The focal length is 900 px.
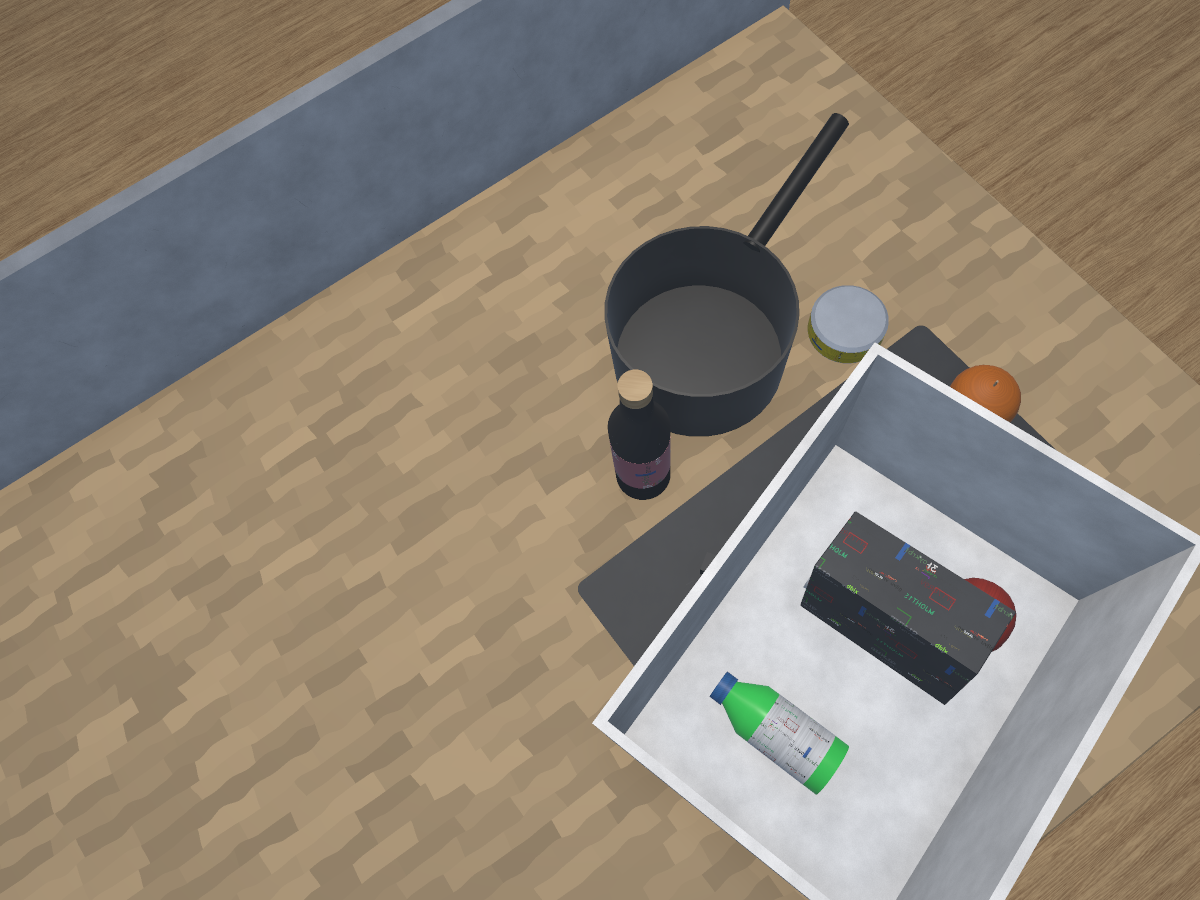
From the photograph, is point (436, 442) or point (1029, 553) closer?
point (1029, 553)

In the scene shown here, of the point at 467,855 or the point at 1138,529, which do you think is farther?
the point at 467,855

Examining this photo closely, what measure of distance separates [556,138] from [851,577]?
0.690 m

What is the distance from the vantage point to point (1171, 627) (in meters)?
0.890

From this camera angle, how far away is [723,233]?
0.963 meters

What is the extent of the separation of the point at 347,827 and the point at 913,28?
206.6 cm

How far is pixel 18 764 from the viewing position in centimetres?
92.8

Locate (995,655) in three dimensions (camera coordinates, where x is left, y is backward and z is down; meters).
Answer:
(-0.391, -0.889, 0.203)

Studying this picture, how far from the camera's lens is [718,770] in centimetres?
87.1

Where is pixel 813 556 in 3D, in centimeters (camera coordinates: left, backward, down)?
(-22.2, -93.8, 11.1)

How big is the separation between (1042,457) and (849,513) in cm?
24.1

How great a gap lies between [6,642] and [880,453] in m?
0.955

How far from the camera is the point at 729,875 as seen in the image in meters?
0.842

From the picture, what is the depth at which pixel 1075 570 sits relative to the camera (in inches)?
33.73

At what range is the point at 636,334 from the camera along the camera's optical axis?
1047mm

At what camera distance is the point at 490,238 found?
1114mm

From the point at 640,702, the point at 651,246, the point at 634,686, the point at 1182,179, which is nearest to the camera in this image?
the point at 634,686
